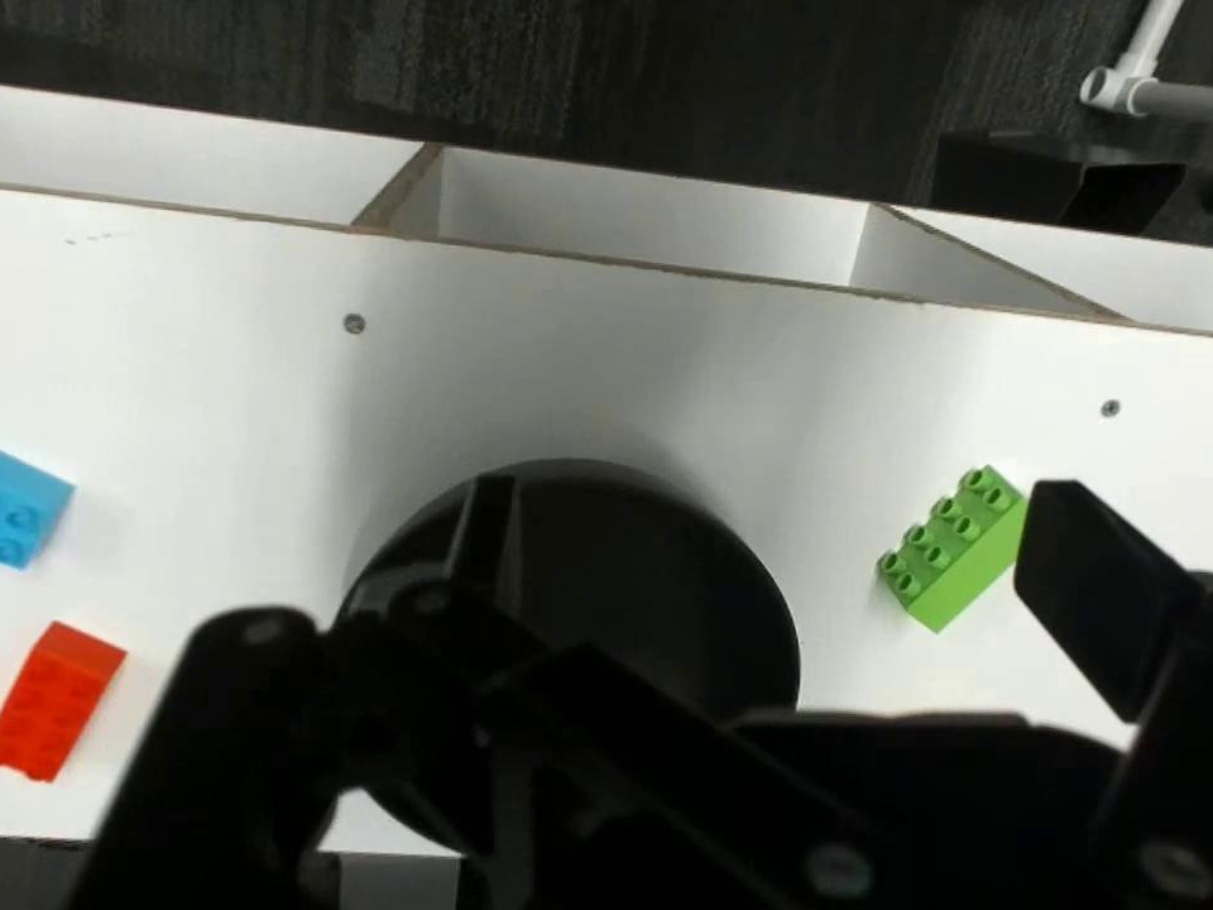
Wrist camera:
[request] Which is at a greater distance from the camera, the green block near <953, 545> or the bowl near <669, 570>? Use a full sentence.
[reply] From the camera's viewpoint, the farther of the green block near <953, 545> and the bowl near <669, 570> is the green block.
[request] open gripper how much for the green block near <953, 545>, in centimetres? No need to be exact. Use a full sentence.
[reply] Side to side, the width of the green block near <953, 545> is about 4 cm.
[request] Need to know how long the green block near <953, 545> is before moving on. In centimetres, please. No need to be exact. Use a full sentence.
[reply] The real-world length of the green block near <953, 545> comes to approximately 7 cm.
